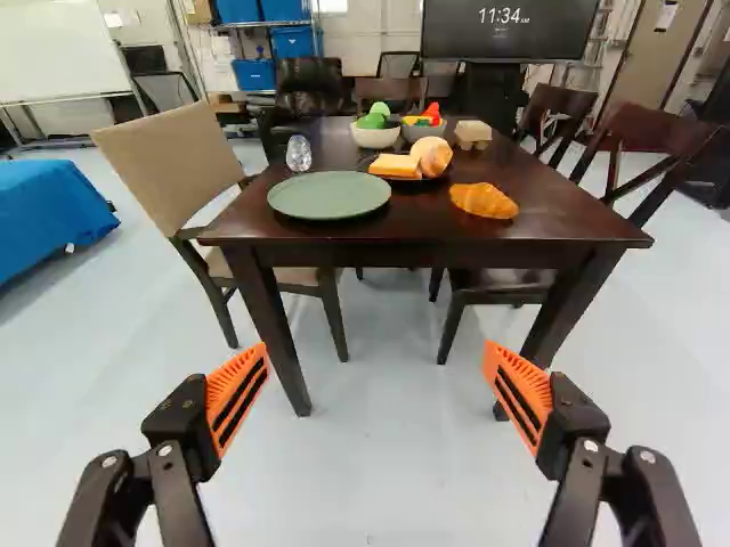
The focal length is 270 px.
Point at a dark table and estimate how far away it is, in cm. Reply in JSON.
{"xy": [434, 237], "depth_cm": 45.4}
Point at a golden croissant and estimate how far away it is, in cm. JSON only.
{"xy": [483, 202], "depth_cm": 49.6}
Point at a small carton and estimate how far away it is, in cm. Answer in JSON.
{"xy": [473, 133], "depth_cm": 83.2}
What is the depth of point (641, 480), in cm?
9.2
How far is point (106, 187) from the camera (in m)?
2.52
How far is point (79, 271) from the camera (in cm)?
152.9
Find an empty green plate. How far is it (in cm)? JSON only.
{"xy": [329, 195], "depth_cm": 57.7}
